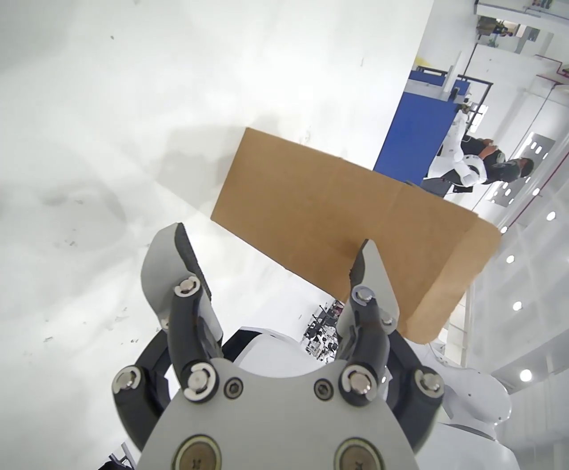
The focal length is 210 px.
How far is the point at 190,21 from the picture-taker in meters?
0.10

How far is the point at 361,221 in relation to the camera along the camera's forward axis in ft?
0.42

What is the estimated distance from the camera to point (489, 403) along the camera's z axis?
0.41 meters

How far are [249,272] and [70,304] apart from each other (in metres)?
0.19

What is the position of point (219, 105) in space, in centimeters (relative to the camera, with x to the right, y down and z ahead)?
(-3.8, -8.9, 13.7)

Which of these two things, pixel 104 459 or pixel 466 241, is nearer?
pixel 466 241

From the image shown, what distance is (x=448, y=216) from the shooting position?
0.365 feet

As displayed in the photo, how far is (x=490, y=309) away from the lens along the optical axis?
5.37 m

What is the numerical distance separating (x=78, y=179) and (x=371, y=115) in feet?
1.41

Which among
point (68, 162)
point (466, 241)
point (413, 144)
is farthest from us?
point (413, 144)

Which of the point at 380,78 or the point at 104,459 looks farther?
the point at 380,78

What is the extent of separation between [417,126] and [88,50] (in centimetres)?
115.2

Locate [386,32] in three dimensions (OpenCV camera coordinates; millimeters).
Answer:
(150, -286, 269)

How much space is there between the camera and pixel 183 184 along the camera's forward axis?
0.14 metres

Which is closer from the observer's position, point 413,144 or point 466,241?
point 466,241

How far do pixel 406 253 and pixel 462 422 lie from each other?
1.941 ft

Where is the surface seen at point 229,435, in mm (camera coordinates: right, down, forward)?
(-11, 47, 49)

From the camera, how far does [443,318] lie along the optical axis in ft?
0.42

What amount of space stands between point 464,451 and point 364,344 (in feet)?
1.70

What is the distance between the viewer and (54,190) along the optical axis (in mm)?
89

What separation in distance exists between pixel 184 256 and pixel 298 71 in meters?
0.19

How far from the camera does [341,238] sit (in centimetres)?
13.3

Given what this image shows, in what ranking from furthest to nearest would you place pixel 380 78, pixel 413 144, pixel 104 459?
pixel 413 144, pixel 380 78, pixel 104 459
